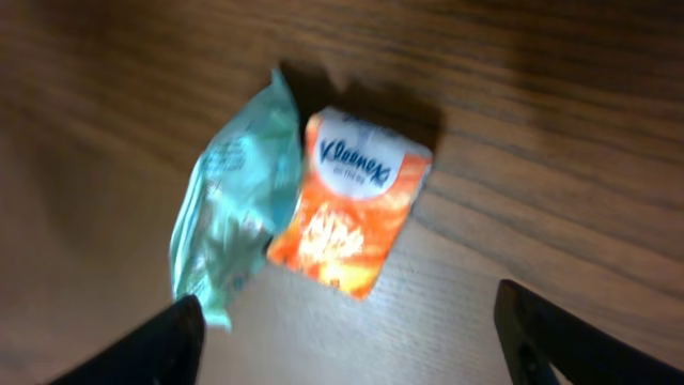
[request] If I'm facing the camera, should I look to my left or right of the orange packet at (369, 166) to find the green wipes packet at (241, 196)?
[reply] right
[request] Does a push to the left in the image carry the green wipes packet at (241, 196) away from or toward the orange packet at (369, 166)?
[reply] away from
